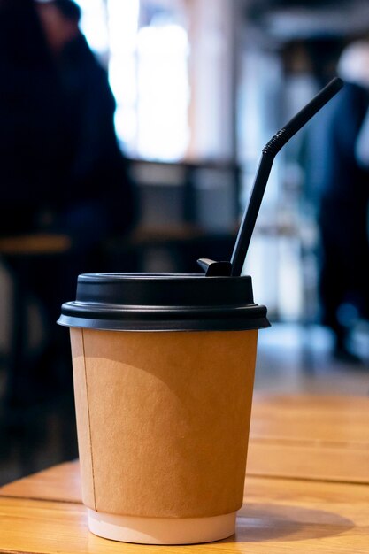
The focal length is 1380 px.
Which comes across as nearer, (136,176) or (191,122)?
(136,176)

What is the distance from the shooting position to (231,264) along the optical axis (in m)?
1.02

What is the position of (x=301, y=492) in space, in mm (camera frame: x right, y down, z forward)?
(103, 191, 1222)

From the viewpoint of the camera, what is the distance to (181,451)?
98 centimetres

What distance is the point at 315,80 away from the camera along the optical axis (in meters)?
13.9

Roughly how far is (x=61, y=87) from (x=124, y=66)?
5.21 metres

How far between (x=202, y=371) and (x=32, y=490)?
0.29 m

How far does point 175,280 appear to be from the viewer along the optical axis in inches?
37.7

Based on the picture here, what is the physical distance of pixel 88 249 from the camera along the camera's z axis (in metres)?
5.01

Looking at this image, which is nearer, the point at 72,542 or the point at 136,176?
the point at 72,542

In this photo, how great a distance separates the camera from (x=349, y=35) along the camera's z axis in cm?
1396

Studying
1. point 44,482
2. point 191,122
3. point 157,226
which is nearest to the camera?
point 44,482

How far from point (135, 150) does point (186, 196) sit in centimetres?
190

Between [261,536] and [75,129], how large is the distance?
374cm

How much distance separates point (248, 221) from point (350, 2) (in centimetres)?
1217

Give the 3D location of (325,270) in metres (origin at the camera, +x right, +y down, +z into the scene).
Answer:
(0.79, -0.04, 7.74)

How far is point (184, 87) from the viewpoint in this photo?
1128 cm

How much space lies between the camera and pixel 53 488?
122 centimetres

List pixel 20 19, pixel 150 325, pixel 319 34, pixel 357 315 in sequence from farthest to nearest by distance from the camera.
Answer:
pixel 319 34, pixel 357 315, pixel 20 19, pixel 150 325

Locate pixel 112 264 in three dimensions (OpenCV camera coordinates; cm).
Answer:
(-33, -6, 626)

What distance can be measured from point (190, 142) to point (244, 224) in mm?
10552

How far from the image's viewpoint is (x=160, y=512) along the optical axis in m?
0.98

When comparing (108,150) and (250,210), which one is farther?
(108,150)
